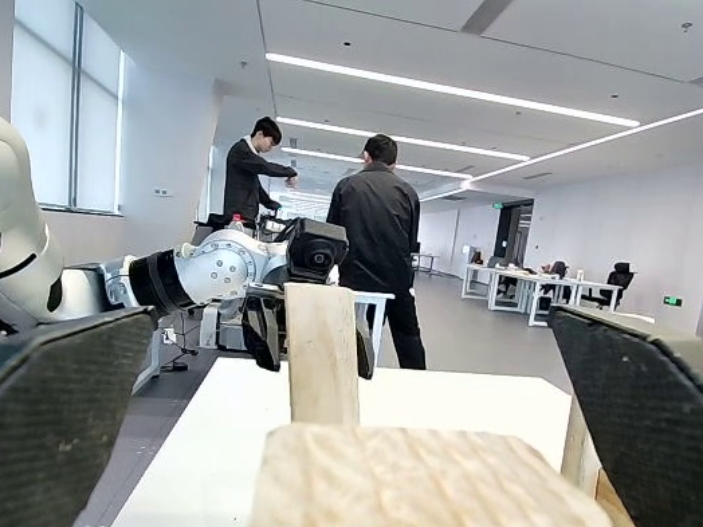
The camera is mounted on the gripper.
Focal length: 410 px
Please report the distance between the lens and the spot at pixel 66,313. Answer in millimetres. around 362 mm
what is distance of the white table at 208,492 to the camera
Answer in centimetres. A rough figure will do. around 39 cm
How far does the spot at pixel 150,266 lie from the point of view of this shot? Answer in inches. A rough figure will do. around 15 in
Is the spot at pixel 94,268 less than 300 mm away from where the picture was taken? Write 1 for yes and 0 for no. 0
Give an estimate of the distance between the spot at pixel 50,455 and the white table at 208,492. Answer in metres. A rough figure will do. around 0.40 m
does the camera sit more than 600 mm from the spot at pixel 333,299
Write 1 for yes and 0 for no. 0
